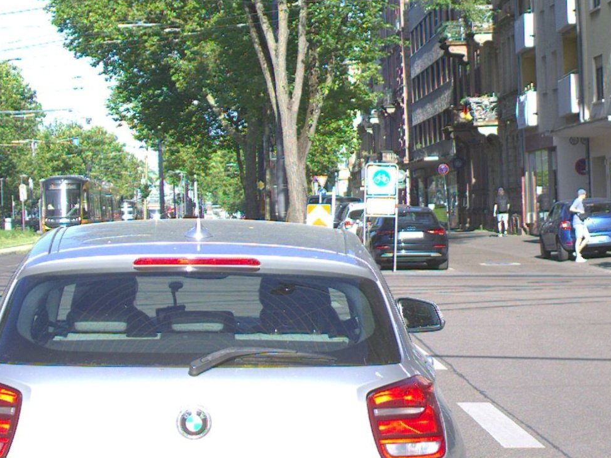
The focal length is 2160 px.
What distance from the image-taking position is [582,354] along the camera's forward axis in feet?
68.2

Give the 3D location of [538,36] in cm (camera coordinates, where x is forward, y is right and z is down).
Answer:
(7887, 853, -701)

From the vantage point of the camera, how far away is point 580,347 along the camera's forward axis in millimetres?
21423

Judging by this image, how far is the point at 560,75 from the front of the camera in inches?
2986

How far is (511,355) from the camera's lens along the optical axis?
2058 cm

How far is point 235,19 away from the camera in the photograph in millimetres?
75402

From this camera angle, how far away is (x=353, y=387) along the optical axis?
6.26m

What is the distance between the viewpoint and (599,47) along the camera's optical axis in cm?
6685

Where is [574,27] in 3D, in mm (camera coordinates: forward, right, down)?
(72655, 9059, -6721)

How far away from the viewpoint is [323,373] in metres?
6.18

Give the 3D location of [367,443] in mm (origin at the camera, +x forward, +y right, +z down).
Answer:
(6224, 178, 613)

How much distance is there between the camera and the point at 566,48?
74.3 metres
